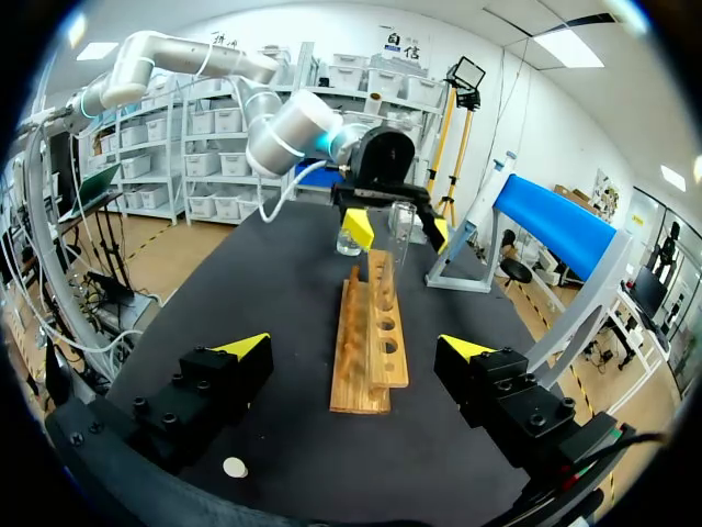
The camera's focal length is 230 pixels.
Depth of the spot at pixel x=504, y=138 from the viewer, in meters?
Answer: 2.00
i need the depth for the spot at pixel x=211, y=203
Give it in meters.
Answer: 1.92
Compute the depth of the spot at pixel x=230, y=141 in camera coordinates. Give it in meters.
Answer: 2.07
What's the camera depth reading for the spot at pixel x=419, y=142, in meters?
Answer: 1.92
